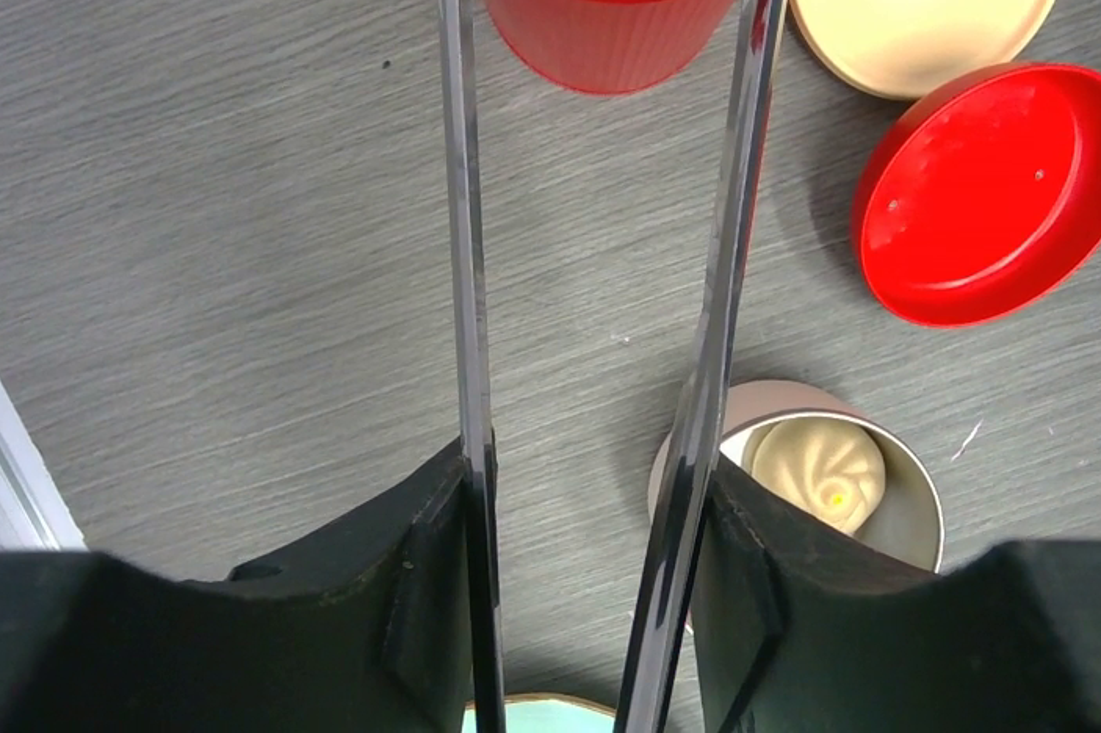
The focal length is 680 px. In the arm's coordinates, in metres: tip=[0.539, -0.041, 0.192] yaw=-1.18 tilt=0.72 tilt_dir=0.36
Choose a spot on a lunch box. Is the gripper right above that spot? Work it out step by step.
Lunch box: at (916, 483)
Going straight down, the gripper lands at: (578, 346)
Offset right in the image ≈ 0.139 m
Offset up in the image ≈ -0.051 m
Image right, in the arm's axes = (cos(yaw), sin(yaw)) = (cos(-1.18), sin(-1.18)) = (0.381, -0.925)
Image up, in the arm's axes = (-sin(yaw), cos(yaw)) = (0.925, 0.381)
Move = offset right × image right + offset up × image up = 0.139 × (0.381, -0.925) + (-0.051) × (0.925, 0.381) = (0.006, -0.148) m
Target = tip + move = (0.539, -0.041) + (0.006, -0.148) = (0.545, -0.189) m
Length of the move = √(0.006² + (-0.148)²) = 0.148 m
Lined up (within 0.02 m)? 0.148 ≥ 0.02, so no
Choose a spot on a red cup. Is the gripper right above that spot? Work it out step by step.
Red cup: at (605, 35)
Going straight down, the gripper lands at: (578, 346)
Offset right in the image ≈ 0.007 m
Offset up in the image ≈ 0.103 m
Image right, in the arm's axes = (cos(yaw), sin(yaw)) = (cos(-1.18), sin(-1.18)) = (0.381, -0.925)
Image up, in the arm's axes = (-sin(yaw), cos(yaw)) = (0.925, 0.381)
Move = offset right × image right + offset up × image up = 0.007 × (0.381, -0.925) + 0.103 × (0.925, 0.381) = (0.098, 0.033) m
Target = tip + move = (0.539, -0.041) + (0.098, 0.033) = (0.637, -0.008) m
Length of the move = √(0.098² + 0.033²) = 0.103 m
Lined up (within 0.02 m)? 0.103 ≥ 0.02, so no
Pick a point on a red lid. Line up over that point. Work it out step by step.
Red lid: at (996, 193)
Going straight down, the gripper lands at: (578, 346)
Offset right in the image ≈ 0.180 m
Offset up in the image ≈ 0.069 m
Image right, in the arm's axes = (cos(yaw), sin(yaw)) = (cos(-1.18), sin(-1.18)) = (0.381, -0.925)
Image up, in the arm's axes = (-sin(yaw), cos(yaw)) = (0.925, 0.381)
Move = offset right × image right + offset up × image up = 0.180 × (0.381, -0.925) + 0.069 × (0.925, 0.381) = (0.132, -0.140) m
Target = tip + move = (0.539, -0.041) + (0.132, -0.140) = (0.671, -0.181) m
Length of the move = √(0.132² + (-0.140)²) = 0.192 m
Lined up before moving (within 0.02 m)? 0.192 ≥ 0.02, so no
